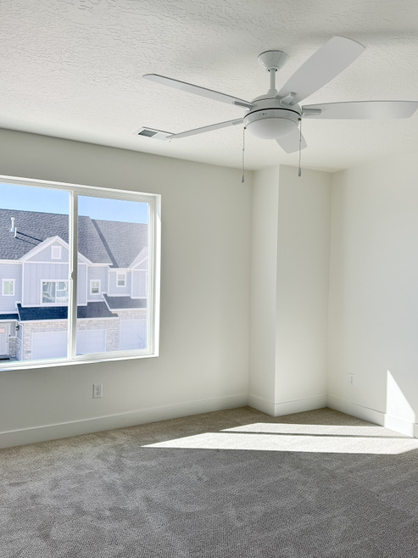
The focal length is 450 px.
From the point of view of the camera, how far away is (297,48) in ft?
7.05

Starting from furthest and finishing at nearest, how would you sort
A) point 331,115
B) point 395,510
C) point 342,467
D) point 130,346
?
1. point 130,346
2. point 342,467
3. point 395,510
4. point 331,115

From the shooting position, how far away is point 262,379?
455 centimetres

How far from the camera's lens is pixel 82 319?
387cm

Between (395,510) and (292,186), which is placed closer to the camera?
(395,510)

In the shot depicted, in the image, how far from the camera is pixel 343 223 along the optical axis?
4.58 m

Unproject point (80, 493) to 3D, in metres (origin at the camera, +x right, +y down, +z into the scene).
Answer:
(-0.78, 1.32, 2.74)

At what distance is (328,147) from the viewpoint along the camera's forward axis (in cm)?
375

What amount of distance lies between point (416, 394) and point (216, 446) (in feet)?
5.83

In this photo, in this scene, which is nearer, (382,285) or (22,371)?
(22,371)

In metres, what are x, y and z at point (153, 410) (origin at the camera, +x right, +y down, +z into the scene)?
(-0.51, 1.20, 4.11)

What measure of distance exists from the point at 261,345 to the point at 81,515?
2.50 m

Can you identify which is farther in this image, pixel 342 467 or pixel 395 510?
pixel 342 467

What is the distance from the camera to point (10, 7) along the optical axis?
185cm

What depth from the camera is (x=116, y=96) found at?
107 inches

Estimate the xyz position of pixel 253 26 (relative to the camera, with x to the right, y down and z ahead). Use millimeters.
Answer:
(193, -1103, 1970)

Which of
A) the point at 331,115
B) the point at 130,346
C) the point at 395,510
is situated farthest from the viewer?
the point at 130,346

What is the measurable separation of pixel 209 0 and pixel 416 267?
9.60 feet

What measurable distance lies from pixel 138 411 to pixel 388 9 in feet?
11.3

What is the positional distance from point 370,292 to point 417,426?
1.24 metres

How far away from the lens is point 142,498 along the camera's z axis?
2.70m

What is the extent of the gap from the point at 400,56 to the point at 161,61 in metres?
1.18

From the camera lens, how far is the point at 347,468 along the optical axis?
3185 millimetres
